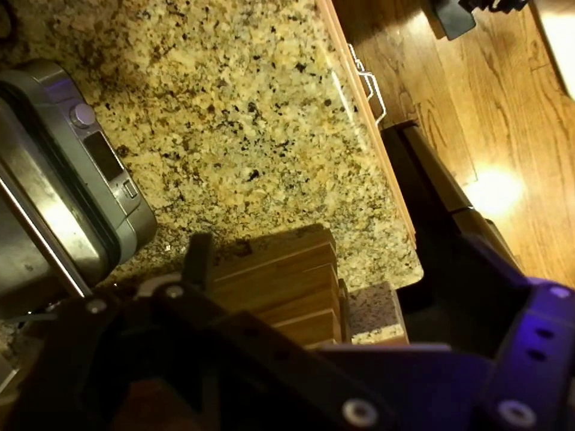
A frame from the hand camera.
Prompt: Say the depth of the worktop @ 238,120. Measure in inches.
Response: 23.5 in

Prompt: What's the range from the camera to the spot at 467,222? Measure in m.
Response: 0.840 m

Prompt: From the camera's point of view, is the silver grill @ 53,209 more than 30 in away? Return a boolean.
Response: False

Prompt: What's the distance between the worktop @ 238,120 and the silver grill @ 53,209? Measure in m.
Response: 0.265 m

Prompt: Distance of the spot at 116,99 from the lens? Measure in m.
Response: 0.593 m

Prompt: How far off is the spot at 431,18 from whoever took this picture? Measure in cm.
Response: 138.8 cm

